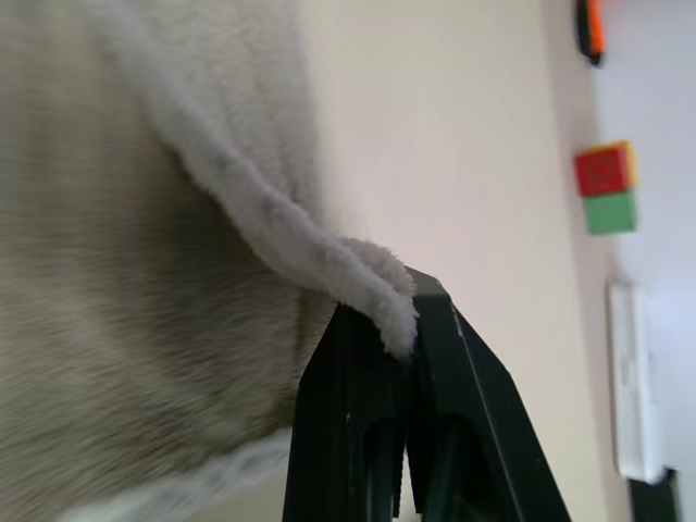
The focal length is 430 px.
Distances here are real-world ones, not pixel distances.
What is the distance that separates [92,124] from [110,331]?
0.038 meters

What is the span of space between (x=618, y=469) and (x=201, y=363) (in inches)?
19.19

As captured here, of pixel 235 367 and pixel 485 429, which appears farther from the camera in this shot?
pixel 235 367

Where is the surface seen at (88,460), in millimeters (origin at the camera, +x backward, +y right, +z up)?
(-69, -42, -32)

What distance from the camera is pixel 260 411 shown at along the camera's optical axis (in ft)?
0.268

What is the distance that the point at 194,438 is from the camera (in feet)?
0.248

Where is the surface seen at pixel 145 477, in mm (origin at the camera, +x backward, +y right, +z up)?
(-72, -34, -37)

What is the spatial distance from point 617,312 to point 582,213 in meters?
0.113

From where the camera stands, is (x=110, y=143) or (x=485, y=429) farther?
(x=110, y=143)

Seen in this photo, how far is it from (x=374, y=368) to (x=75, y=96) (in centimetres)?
7.2

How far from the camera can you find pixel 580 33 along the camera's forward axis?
0.476m

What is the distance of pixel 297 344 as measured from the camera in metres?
0.090

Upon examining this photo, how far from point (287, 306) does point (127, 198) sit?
0.037 meters

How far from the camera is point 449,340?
0.065 m

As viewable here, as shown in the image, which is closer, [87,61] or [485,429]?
[485,429]

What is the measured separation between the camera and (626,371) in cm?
42.5

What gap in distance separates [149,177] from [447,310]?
60 mm

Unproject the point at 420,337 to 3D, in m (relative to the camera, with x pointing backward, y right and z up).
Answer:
(-0.066, 0.012, -0.012)

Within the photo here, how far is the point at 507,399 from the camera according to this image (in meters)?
0.062

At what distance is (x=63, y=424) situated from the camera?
6.8 cm

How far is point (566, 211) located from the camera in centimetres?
37.9
